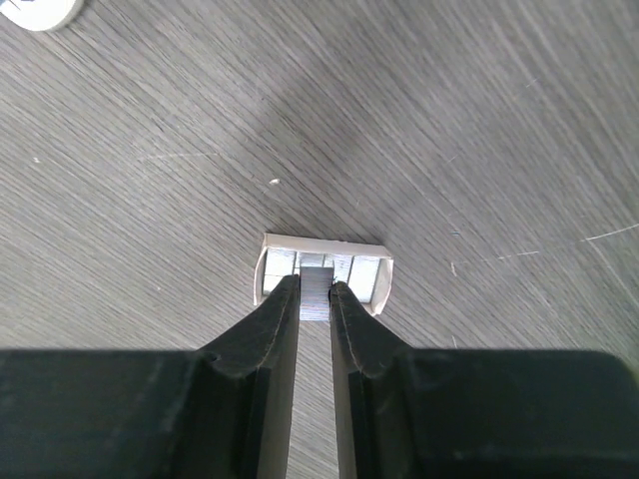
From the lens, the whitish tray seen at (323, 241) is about 7 in away.
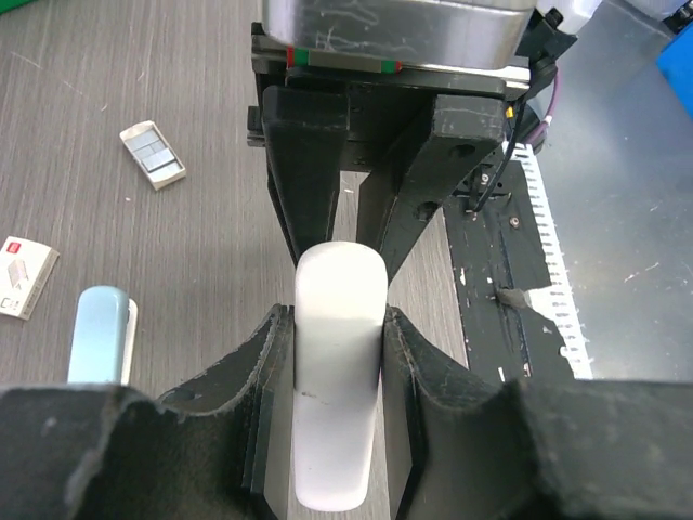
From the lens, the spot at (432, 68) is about 4 in away.
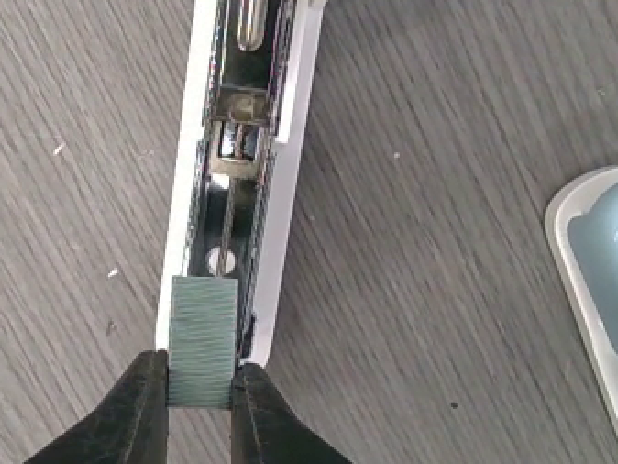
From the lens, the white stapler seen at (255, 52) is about 6 in away.
